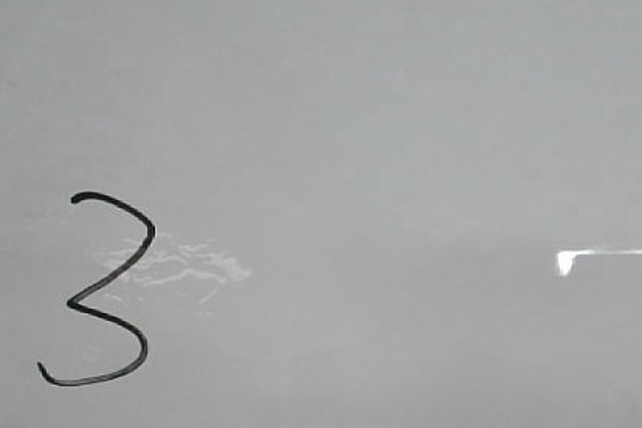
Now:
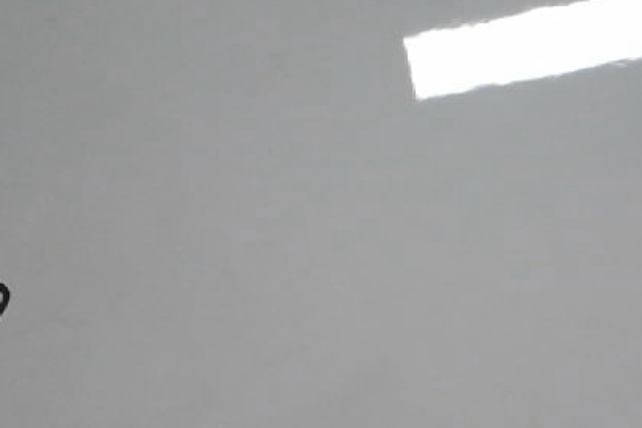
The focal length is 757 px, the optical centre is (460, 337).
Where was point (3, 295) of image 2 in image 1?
[148, 229]
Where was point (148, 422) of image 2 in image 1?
[284, 366]
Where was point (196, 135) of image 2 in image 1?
[327, 90]
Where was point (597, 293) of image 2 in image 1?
out of view
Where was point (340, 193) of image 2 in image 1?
[468, 172]
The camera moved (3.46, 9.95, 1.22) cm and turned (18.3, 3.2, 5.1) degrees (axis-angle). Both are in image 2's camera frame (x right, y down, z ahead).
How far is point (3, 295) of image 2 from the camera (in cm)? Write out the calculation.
Match in image 1: (148, 229)
Lens distortion: small
Corrected for the turn = (148, 229) rotated by (-18.3, -3.2, -5.1) degrees = (95, 505)
Disparity in y = 505 - 295 = 210 px
Pixels from centre = 505 - 337 = 168 px
Depth = (focal length × move down - pixels from centre × move ahead) / disparity = (757 × 9.95 - 168 × 1.22) / 210 = (7532.15 - 204.96) / 210 = 7327.19 / 210 = 34.9 cm
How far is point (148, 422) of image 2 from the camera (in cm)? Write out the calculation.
Match in image 1: (284, 366)
Lens distortion: small
Corrected for the turn = (284, 366) rotated by (-18.3, -3.2, -5.1) degrees = (239, 642)
Disparity in y = 642 - 422 = 220 px
Pixels from centre = 642 - 337 = 305 px
Depth = (focal length × move down - pixels from centre × move ahead) / disparity = (757 × 9.95 - 305 × 1.22) / 220 = (7532.15 - 372.1) / 220 = 7160.05 / 220 = 32.5 cm
